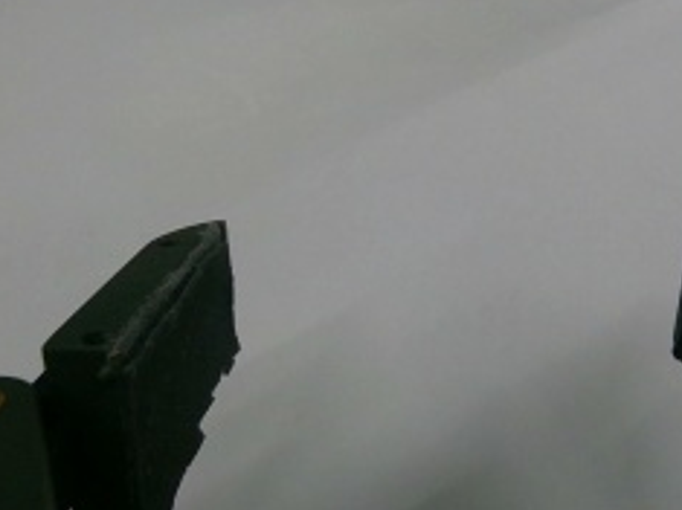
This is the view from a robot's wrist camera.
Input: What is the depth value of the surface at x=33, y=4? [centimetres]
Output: 35.9 cm
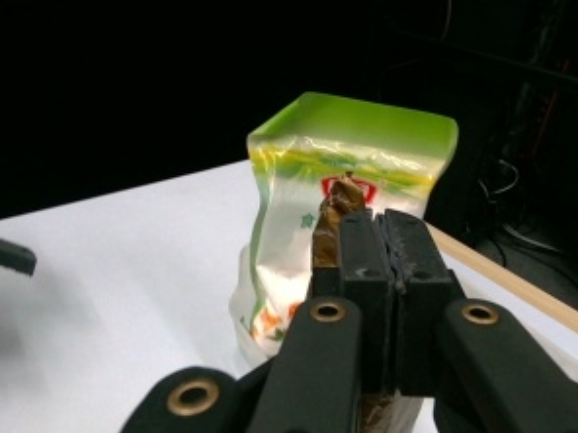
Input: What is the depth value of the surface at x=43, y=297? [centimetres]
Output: 40.3 cm
